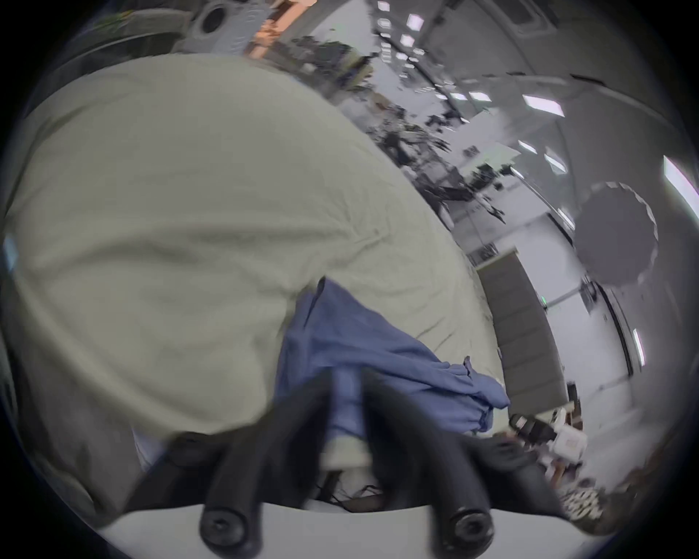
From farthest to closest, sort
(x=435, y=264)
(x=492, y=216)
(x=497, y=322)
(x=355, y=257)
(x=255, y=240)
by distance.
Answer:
(x=492, y=216) > (x=497, y=322) > (x=435, y=264) > (x=355, y=257) > (x=255, y=240)

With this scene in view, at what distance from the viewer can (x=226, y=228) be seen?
180 mm

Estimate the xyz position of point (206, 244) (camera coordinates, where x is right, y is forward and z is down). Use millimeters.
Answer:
(-131, 160, -33)

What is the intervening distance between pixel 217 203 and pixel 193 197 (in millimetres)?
28

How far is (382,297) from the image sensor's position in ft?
1.063

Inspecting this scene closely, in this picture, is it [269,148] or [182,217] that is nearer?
[182,217]

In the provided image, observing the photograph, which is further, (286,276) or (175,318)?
(286,276)

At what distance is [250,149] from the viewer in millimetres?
249

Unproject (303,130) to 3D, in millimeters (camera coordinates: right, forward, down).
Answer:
(-110, 404, -361)

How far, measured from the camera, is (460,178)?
10.454 feet

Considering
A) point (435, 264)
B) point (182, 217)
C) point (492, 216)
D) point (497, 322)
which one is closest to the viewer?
point (182, 217)

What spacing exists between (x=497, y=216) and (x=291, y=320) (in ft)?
10.296

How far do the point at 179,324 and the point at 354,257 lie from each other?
0.247 metres

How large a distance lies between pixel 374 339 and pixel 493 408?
18.64 inches

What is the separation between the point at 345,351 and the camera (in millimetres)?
218

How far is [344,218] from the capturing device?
344 mm

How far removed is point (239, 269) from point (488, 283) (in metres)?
1.562

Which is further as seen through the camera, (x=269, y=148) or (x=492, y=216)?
(x=492, y=216)

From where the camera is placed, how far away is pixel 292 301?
20.6 centimetres

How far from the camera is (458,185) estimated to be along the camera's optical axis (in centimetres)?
240.2

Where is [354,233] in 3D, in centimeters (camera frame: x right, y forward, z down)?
(0.9, 34.7, -8.1)

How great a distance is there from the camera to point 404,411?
6.2 centimetres

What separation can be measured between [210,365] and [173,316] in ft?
0.155
